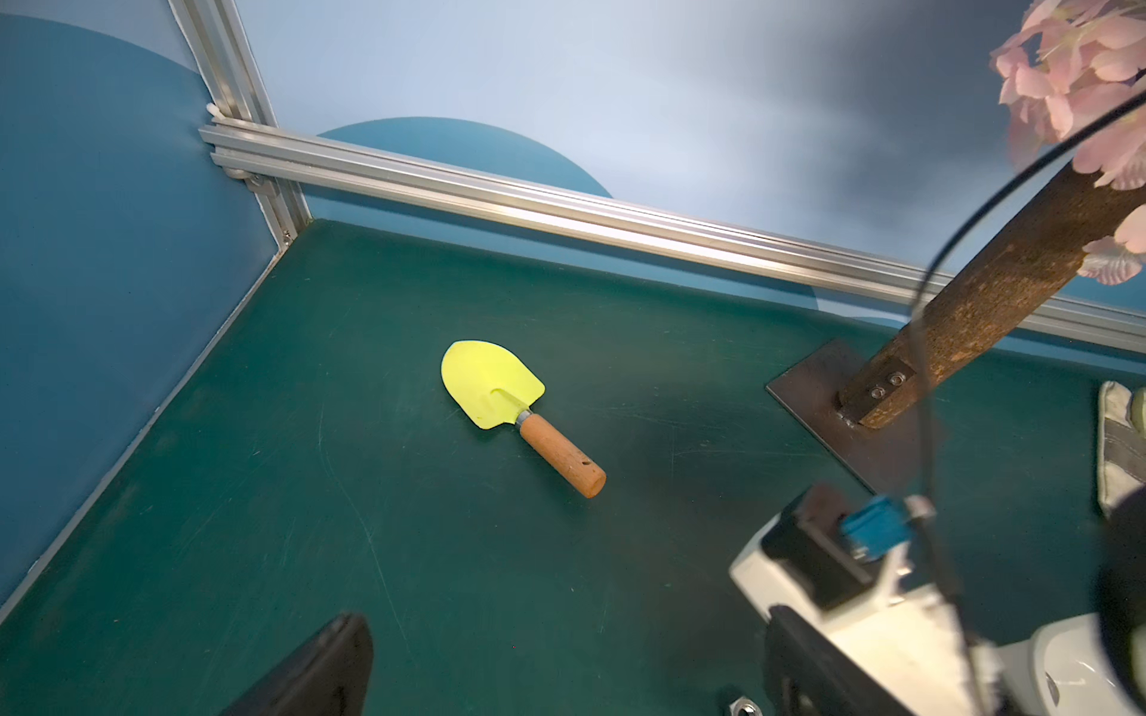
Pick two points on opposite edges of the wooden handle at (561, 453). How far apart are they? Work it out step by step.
True size ≈ 8.1 cm
Edges: (524, 419), (600, 489)
Apparent size = √((600 - 524)² + (489 - 419)²) = 103 px
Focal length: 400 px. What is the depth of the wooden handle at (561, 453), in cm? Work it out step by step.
Depth = focal length × true size / apparent size = 400 × 8.1 / 103 = 31.5 cm
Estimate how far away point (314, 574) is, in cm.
25.9
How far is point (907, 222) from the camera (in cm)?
42.1
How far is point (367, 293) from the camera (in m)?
0.402
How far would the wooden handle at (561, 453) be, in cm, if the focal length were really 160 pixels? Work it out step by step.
Depth = focal length × true size / apparent size = 160 × 8.1 / 103 = 12.6 cm
